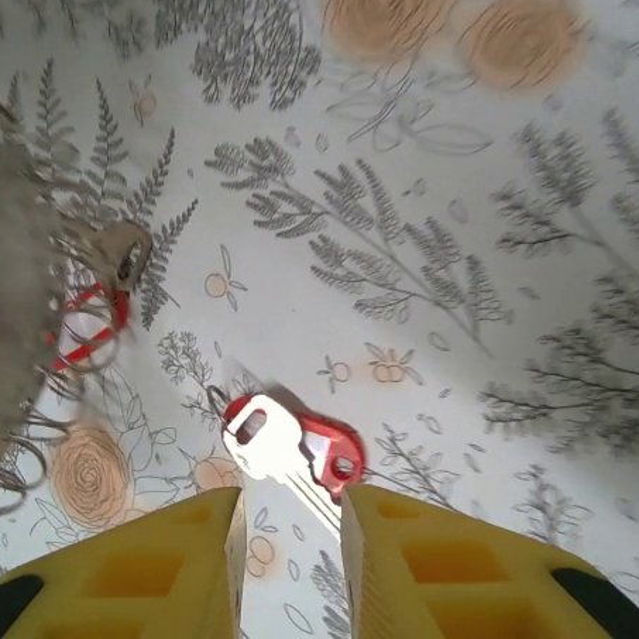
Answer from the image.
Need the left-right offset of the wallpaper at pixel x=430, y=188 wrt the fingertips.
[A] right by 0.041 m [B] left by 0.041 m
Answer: A
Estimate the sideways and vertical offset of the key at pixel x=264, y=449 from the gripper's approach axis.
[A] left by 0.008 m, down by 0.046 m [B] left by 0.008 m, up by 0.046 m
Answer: A
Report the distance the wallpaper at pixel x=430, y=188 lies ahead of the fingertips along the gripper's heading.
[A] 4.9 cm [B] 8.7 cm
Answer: B
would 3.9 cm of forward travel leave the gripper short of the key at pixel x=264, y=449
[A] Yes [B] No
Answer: A
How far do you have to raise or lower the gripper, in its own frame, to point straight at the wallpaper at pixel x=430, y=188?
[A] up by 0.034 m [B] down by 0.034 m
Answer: A
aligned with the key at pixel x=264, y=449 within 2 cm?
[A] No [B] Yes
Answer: A
